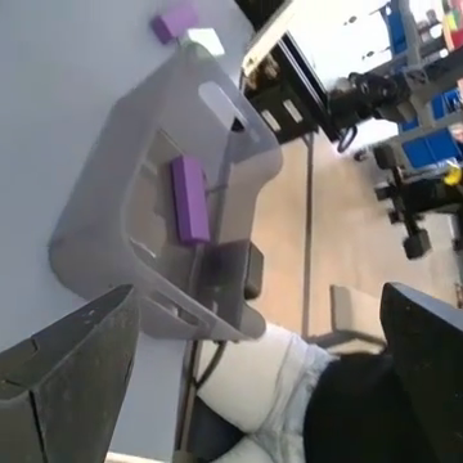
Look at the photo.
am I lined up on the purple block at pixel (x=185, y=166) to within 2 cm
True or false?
false
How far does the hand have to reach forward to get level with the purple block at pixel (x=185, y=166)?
10.8 in or so.
